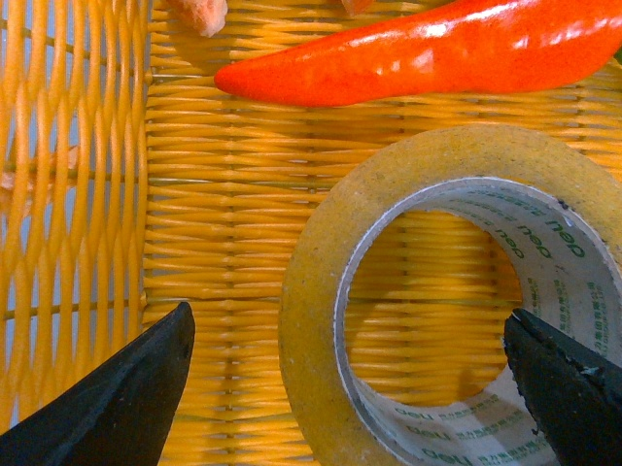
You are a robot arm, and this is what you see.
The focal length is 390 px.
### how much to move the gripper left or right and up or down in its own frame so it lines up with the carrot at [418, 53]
Right by 2.7 cm; up by 5.8 cm.

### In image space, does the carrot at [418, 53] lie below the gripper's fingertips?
No.

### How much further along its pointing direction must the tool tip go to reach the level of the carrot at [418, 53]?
6.6 cm.

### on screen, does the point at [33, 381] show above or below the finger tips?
Below.

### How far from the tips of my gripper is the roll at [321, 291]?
1.0 cm.

